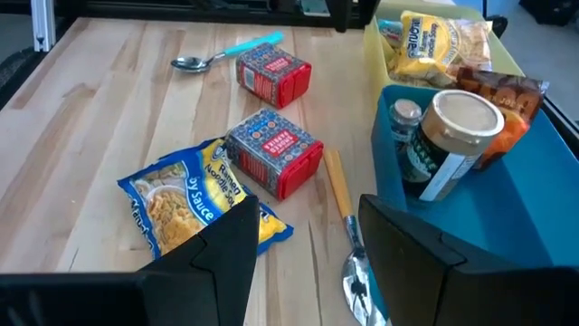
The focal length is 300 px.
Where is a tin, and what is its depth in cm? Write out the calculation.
Pixel: (463, 121)
Opposite edges: (420, 124), (472, 166)
Size in the image = √((472 - 420)² + (166 - 124)²) = 67 px
True size ≈ 5.8 cm
Depth = focal length × true size / size in the image = 300 × 5.8 / 67 = 26.0 cm
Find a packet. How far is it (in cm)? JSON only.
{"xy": [182, 191], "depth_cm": 27.1}
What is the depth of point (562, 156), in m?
0.30
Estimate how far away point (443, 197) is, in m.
0.30
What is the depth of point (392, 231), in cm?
8.0
